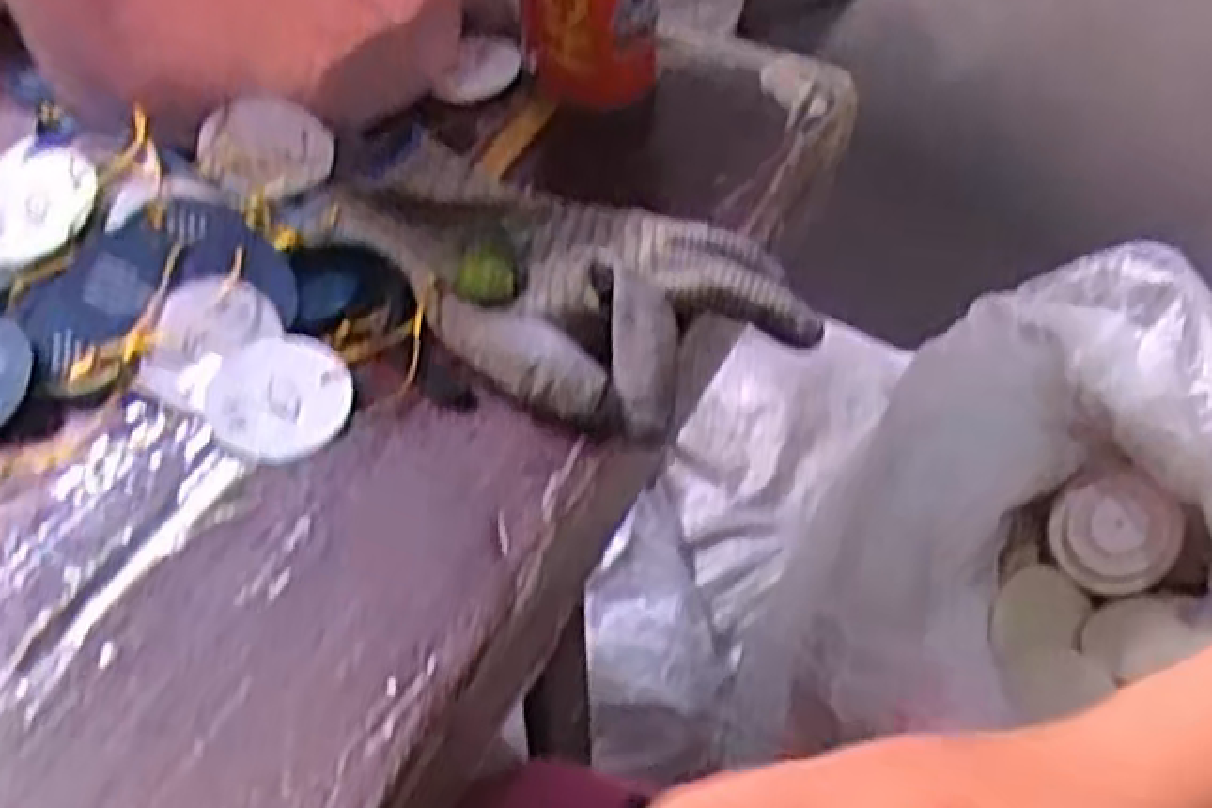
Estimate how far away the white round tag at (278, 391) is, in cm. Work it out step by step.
Edges: (202, 400), (354, 400)
True size ≈ 5.8 cm
Apparent size = 354 - 202 = 152 px
Focal length ≈ 1270 px
Depth = focal length × true size / apparent size = 1270 × 5.8 / 152 = 48.5 cm
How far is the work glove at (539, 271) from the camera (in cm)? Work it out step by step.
Edges: (324, 192), (817, 344)
True size ≈ 21.2 cm
Apparent size = √((817 - 324)² + (344 - 192)²) = 516 px
Depth = focal length × true size / apparent size = 1270 × 21.2 / 516 = 52.2 cm
